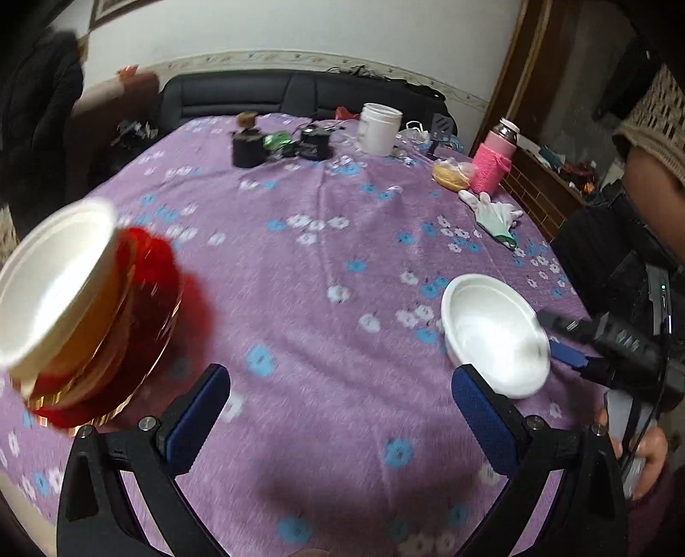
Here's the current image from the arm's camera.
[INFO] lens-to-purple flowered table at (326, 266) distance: 10.9 in
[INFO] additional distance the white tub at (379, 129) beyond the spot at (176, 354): 11.2 in
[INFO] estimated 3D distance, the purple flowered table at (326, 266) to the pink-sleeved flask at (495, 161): 17.5 in
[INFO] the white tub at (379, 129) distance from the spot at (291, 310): 17.0 in
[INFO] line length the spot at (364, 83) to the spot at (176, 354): 63.3 in
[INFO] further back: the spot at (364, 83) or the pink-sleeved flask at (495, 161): the spot at (364, 83)
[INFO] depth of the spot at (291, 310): 9.1 in
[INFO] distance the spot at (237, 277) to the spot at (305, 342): 3.8 in
